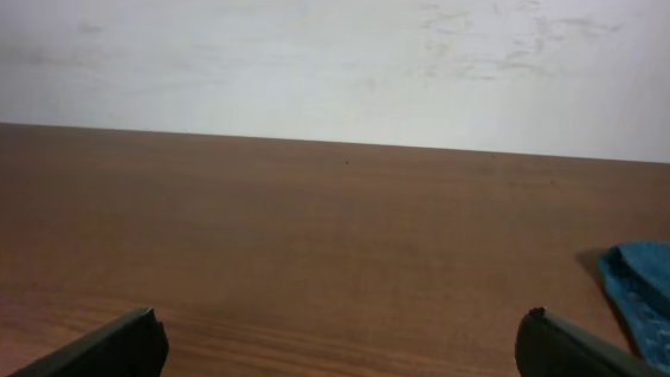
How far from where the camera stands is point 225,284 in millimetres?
350

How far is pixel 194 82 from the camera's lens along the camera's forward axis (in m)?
0.632

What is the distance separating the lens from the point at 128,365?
0.270 feet

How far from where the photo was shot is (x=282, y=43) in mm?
576

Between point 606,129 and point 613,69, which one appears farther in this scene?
point 606,129

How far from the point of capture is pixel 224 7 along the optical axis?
1.856 feet

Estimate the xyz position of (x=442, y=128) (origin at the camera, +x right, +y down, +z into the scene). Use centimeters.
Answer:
(16.7, -9.4, 59.5)

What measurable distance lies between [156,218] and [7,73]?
1.684 ft

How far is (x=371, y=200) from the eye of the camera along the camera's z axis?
0.477 meters

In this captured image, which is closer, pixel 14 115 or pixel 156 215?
pixel 156 215

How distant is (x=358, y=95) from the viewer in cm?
59.4

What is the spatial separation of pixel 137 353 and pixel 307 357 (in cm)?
21.5

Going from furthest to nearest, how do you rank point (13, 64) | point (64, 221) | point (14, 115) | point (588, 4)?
1. point (14, 115)
2. point (13, 64)
3. point (588, 4)
4. point (64, 221)

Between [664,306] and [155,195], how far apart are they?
53.3cm

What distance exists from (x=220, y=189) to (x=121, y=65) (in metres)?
0.326

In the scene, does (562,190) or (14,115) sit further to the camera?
(14,115)

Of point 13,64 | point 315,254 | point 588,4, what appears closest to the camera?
point 315,254

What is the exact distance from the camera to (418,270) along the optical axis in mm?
364

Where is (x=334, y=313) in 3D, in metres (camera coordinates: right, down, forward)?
(0.000, 0.104, 0.319)

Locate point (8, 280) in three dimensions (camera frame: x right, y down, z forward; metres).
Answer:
(-0.302, 0.086, 0.356)

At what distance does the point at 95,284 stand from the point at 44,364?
0.340m

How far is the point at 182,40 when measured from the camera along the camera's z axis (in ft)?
1.974
